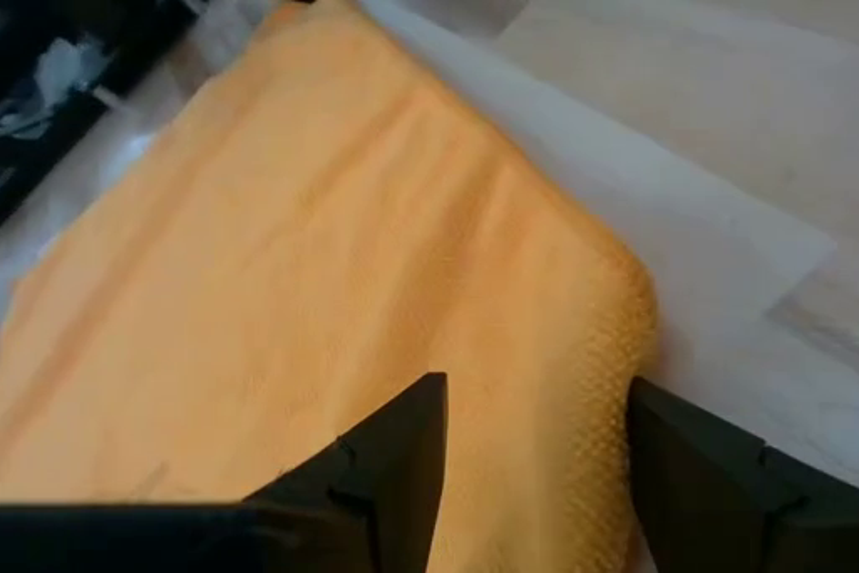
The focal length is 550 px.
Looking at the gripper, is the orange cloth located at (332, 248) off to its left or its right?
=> Left
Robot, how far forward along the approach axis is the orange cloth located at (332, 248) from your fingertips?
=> 3.8 inches
